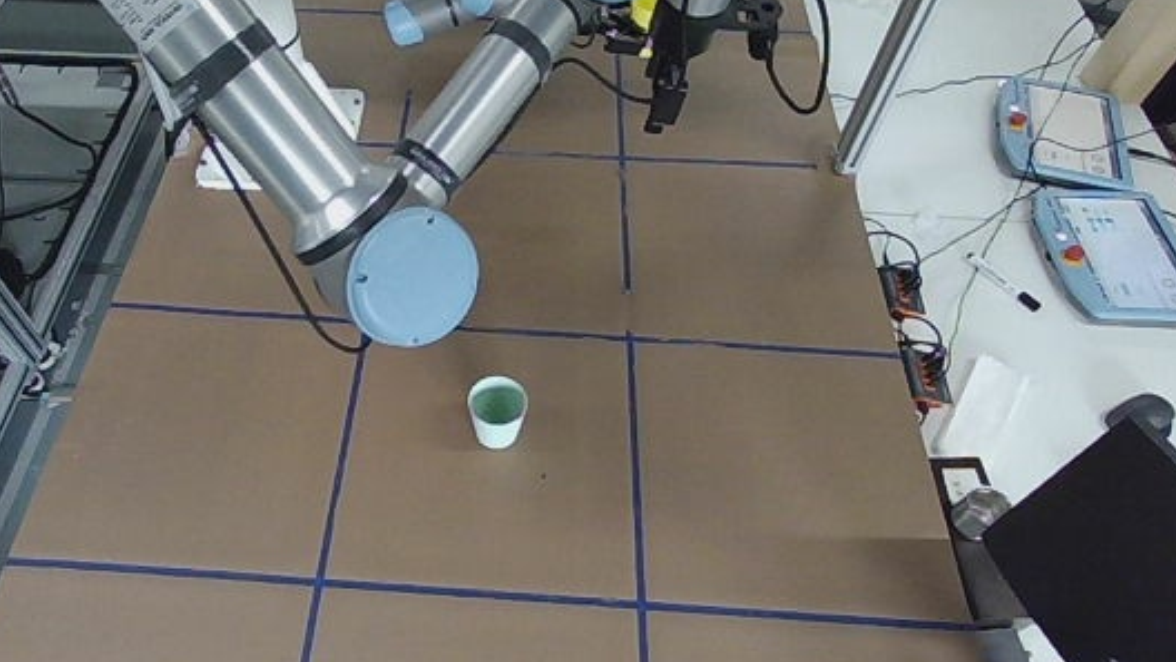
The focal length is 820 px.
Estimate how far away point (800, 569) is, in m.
1.035
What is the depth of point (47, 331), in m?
2.193
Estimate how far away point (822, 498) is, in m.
1.087
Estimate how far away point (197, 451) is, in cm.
113.1
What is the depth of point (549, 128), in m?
1.516
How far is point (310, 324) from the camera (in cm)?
125.3
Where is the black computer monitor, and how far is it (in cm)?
(1096, 560), 82.9 cm
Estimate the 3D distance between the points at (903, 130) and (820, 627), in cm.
113.0
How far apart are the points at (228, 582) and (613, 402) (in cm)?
57.1
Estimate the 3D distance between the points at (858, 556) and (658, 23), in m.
0.698
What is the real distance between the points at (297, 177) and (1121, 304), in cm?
142.2
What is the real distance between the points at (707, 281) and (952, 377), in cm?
42.8
